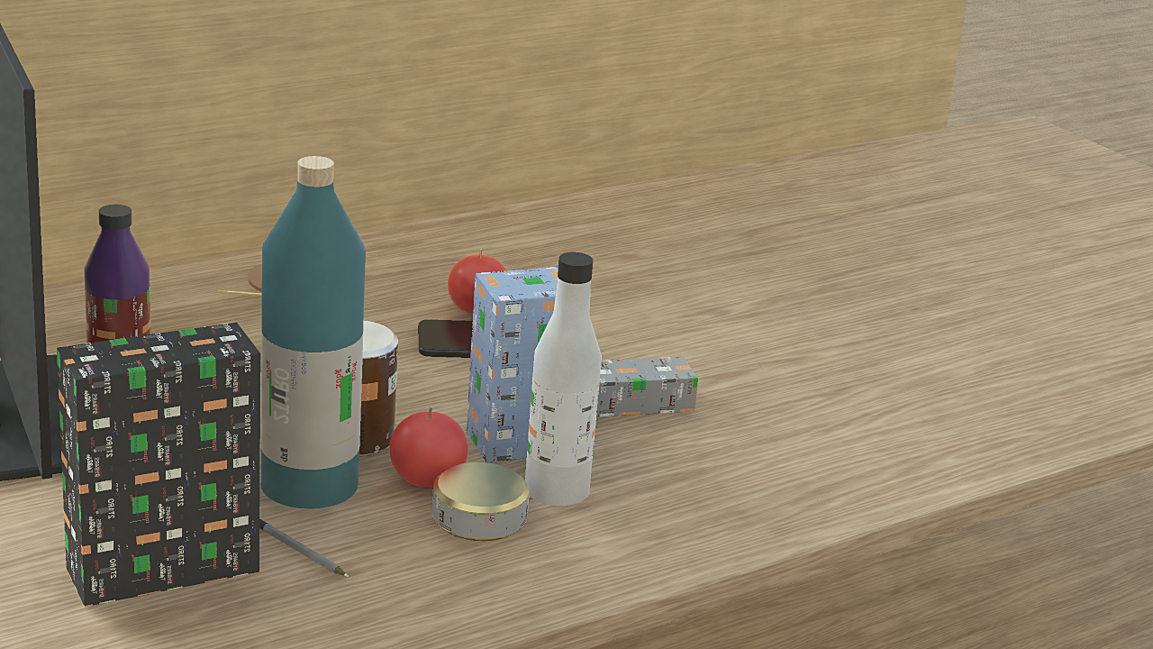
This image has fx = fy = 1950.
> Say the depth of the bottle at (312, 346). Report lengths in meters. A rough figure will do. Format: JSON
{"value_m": 1.7}
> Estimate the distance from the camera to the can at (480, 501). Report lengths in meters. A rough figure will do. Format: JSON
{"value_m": 1.7}
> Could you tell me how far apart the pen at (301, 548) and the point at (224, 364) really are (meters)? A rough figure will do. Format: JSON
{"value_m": 0.2}
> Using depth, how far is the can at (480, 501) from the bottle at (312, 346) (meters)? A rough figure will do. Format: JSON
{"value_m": 0.2}
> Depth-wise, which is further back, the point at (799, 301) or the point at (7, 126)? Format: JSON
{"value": "point at (799, 301)"}
